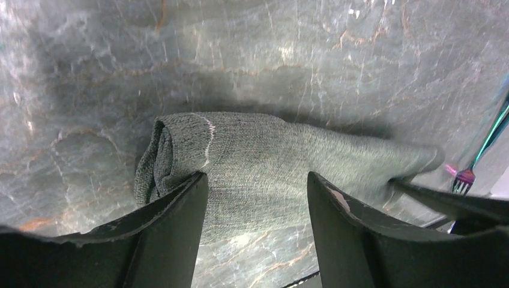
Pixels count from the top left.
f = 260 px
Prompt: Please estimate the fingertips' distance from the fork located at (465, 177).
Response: ~444 mm.

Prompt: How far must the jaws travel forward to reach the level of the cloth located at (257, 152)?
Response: ~13 mm.

